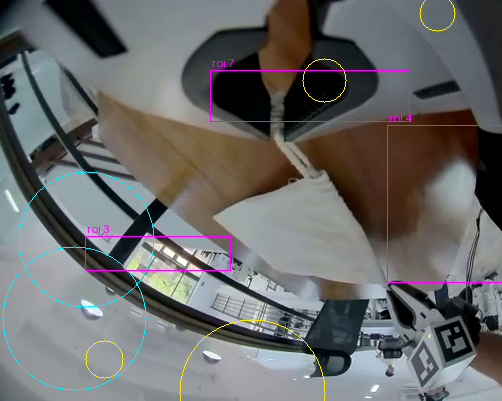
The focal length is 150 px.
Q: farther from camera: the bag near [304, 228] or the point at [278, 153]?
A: bag near [304, 228]
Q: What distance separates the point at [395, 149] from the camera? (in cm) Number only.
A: 11.5
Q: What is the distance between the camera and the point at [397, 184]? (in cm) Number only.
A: 13.4
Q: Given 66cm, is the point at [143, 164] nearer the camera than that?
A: Yes.
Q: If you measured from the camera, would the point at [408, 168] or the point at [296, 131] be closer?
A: point at [296, 131]
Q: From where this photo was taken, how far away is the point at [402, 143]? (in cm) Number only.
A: 10.7
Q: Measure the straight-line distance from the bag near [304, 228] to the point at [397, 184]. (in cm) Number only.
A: 14.5
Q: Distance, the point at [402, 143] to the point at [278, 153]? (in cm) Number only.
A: 14.5
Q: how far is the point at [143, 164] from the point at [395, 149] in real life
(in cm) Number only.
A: 44.3
